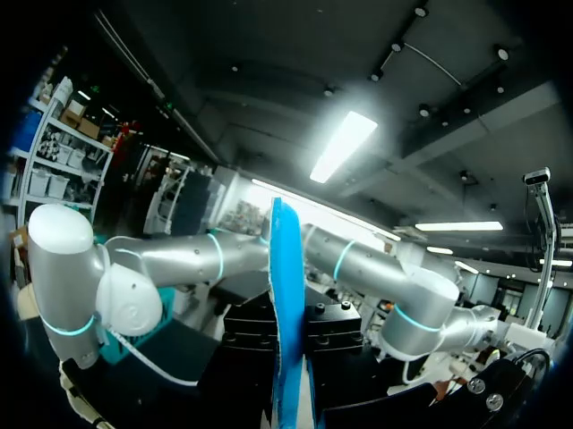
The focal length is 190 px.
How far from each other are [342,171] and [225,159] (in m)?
3.025

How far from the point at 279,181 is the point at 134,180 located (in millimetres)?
3739

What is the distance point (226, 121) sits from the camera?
3.834 metres

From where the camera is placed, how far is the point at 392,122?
2028 millimetres

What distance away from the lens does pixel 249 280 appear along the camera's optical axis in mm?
1717

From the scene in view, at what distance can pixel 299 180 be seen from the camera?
5.066 metres

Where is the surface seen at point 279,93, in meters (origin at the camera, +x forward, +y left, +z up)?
(2.439, 0.186, 1.943)

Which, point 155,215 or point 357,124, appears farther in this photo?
point 155,215

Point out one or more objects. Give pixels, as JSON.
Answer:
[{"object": "insole", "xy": [287, 303]}]

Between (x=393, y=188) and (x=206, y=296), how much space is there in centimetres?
377.8

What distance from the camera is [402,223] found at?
4.717 metres

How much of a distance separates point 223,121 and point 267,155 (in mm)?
1512

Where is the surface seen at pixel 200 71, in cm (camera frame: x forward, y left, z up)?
(227.7, 162.0, 261.4)

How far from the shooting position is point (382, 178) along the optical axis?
3.059 m

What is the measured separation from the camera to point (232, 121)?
3738mm

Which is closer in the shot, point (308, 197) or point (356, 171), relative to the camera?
point (356, 171)

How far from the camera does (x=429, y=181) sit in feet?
8.545

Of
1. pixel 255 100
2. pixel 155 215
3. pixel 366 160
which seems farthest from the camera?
pixel 155 215
